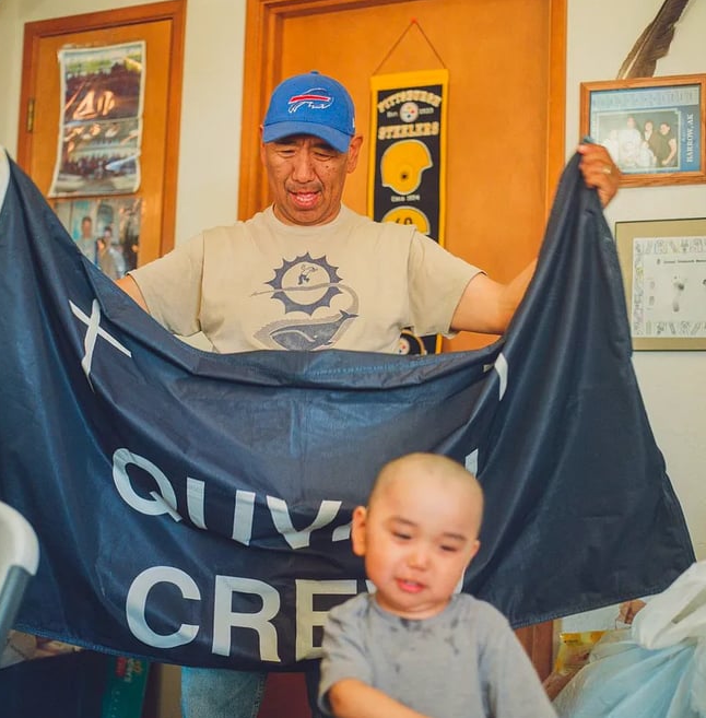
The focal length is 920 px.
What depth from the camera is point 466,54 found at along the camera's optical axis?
8.68ft

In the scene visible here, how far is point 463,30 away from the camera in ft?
8.71

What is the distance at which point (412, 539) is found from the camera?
113 cm

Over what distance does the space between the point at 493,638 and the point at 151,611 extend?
66 centimetres

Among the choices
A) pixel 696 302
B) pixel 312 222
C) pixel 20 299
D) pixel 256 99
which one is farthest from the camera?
pixel 256 99

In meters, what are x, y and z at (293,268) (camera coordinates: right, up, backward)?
(-0.12, 0.19, -1.87)

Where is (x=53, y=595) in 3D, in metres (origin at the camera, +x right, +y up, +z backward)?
(-0.50, -0.40, -1.54)

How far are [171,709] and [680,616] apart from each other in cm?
158

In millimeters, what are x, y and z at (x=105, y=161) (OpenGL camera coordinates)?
(-782, 625, -2894)

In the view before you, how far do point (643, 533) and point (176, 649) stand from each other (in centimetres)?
82

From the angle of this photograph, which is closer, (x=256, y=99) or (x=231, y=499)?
(x=231, y=499)

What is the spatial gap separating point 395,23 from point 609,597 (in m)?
1.86

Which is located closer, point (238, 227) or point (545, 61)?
point (238, 227)

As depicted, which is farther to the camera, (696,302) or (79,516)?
(696,302)

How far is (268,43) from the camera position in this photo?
9.13ft

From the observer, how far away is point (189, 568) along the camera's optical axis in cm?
158

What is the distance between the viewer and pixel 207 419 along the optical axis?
159cm

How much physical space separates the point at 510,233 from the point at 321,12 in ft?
3.00

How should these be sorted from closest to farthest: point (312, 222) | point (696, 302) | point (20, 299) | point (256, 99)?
point (20, 299)
point (312, 222)
point (696, 302)
point (256, 99)

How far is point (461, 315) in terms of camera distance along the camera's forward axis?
1833 mm

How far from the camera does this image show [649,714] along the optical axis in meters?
1.59

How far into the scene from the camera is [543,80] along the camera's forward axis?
2.56 m

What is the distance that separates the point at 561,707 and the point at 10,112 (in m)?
2.47
